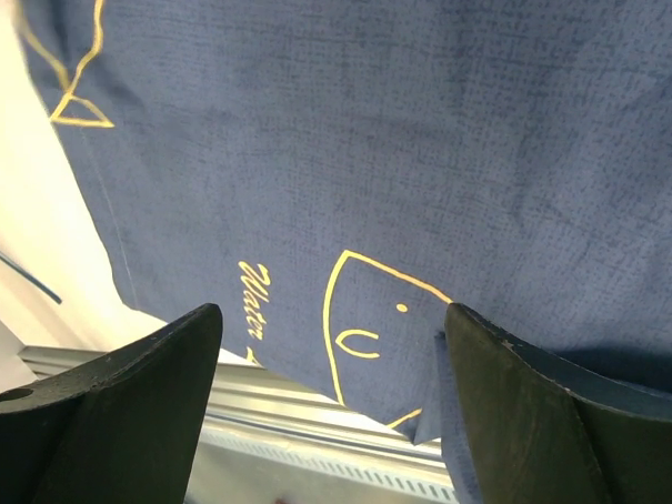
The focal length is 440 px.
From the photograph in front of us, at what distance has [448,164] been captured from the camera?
190mm

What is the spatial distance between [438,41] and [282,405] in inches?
13.55

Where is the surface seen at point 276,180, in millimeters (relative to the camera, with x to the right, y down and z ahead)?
(-33, -40, 244)

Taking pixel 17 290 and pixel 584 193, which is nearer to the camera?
pixel 584 193

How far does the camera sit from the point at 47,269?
0.477 m

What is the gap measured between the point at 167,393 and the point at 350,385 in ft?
0.809

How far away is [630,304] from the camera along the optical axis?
0.188 meters

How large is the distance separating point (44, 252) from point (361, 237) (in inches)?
15.02

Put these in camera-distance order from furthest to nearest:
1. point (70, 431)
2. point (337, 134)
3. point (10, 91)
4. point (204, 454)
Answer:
point (204, 454) > point (10, 91) > point (337, 134) > point (70, 431)

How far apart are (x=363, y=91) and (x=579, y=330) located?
15.3cm

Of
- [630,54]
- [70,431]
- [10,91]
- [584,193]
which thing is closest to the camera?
[70,431]

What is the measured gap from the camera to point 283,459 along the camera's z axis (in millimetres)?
484

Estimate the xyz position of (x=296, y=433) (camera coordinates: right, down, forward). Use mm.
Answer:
(-39, 179, 430)

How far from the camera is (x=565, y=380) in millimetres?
82

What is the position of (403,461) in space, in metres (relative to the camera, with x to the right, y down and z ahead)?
(0.057, 0.177, 0.366)

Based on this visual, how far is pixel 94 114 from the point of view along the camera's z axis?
283 mm

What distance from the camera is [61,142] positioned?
1.050 feet

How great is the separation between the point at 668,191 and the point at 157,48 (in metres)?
0.243

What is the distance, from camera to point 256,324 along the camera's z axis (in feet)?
1.132

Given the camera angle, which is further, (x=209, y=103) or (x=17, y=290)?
(x=17, y=290)

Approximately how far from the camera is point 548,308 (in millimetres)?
209

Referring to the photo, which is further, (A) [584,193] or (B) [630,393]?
(A) [584,193]

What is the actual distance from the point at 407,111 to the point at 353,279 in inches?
4.33
